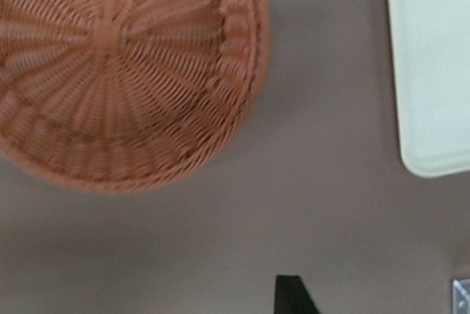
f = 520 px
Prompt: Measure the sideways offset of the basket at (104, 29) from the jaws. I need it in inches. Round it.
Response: Left: 2 in

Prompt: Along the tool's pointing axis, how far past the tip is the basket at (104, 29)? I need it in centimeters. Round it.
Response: 35 cm

